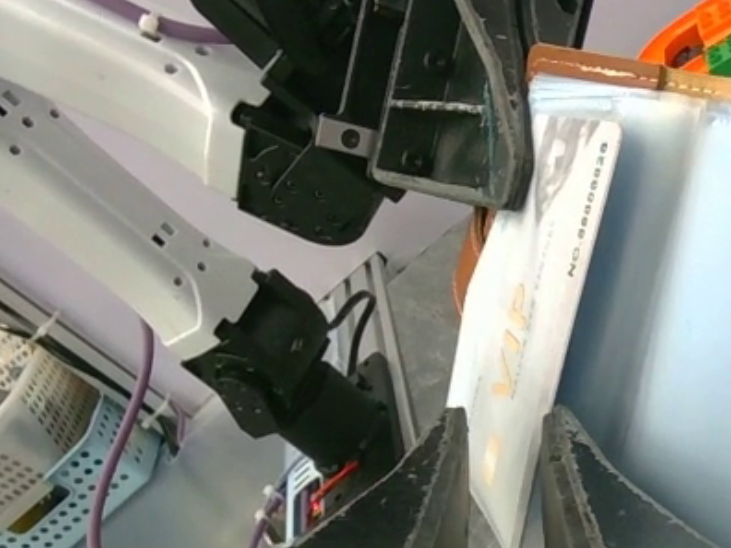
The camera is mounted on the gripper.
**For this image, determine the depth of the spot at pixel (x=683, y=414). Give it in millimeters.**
It's roughly 122 millimeters from the lens.

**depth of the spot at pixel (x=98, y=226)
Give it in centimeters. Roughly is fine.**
49 centimeters.

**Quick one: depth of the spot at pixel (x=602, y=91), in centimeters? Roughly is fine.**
Close to 15 centimeters.

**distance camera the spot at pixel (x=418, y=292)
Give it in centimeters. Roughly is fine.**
Around 73 centimeters.

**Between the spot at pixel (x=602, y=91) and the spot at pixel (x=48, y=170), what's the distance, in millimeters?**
About 394 millimeters, straight-line.

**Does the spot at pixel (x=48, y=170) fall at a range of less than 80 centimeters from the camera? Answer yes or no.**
yes

